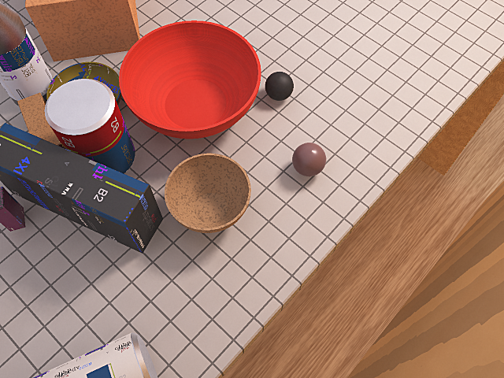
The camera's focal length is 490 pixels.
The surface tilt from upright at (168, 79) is 51 degrees.
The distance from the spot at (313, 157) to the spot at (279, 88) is 11.3cm.
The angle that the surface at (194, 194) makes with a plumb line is 44 degrees.
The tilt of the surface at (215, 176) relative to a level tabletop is 54 degrees.
